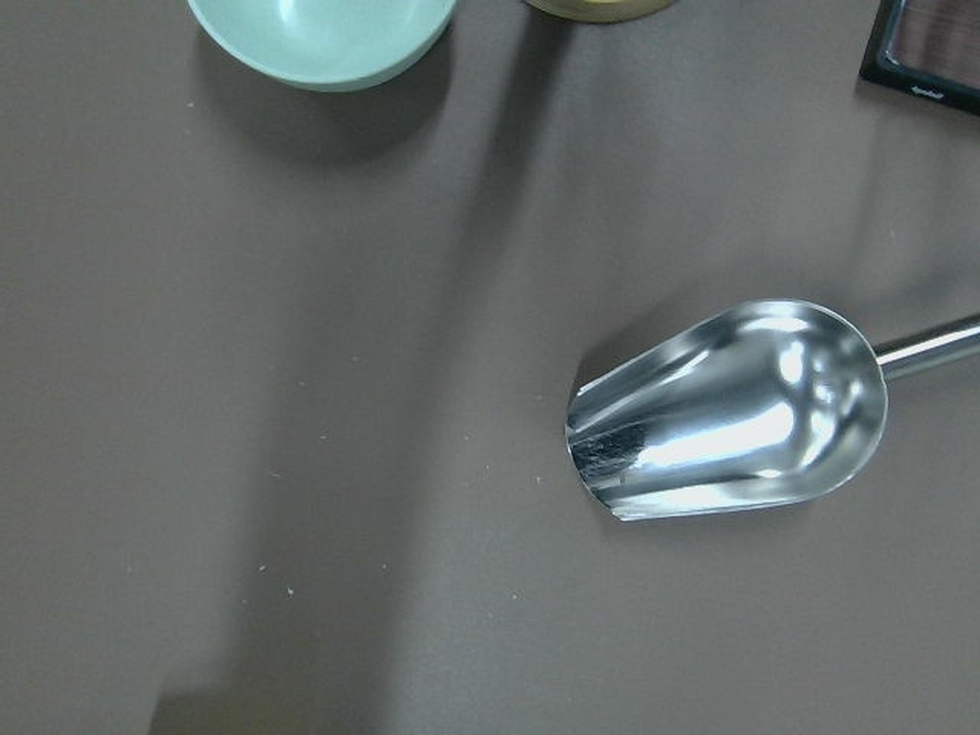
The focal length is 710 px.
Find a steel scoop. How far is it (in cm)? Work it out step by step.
Pixel: (757, 409)
Edges: (763, 300), (788, 502)
Span in the image = √((788 - 763)² + (502 - 300)²) = 204 px
True span ≈ 9.9 cm
Depth = focal length × true span / span in the image = 710 × 9.9 / 204 = 34.5 cm
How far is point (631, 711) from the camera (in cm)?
37.5
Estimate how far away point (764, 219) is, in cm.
37.1
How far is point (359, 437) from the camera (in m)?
0.374
